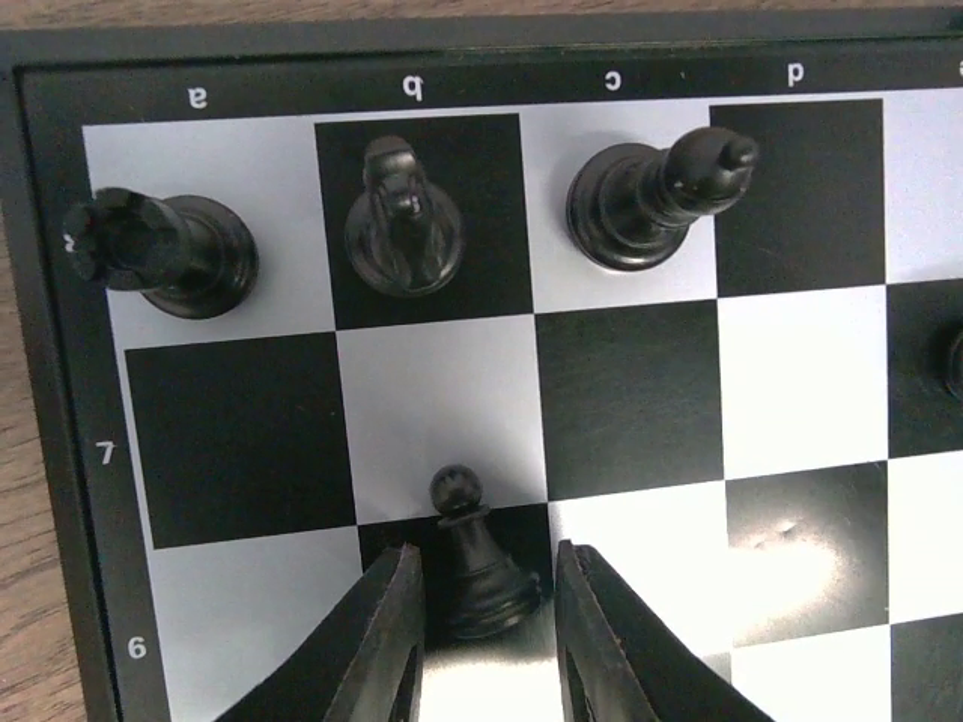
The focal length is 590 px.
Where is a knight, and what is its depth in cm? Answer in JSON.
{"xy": [400, 220], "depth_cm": 6.4}
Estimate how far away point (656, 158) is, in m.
0.075
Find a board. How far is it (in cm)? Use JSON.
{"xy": [634, 399], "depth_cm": 9.9}
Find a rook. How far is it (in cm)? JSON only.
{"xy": [163, 251], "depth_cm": 6.4}
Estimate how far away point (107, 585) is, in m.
0.092
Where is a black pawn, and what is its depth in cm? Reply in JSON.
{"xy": [470, 554], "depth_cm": 9.3}
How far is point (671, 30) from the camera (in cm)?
9.4
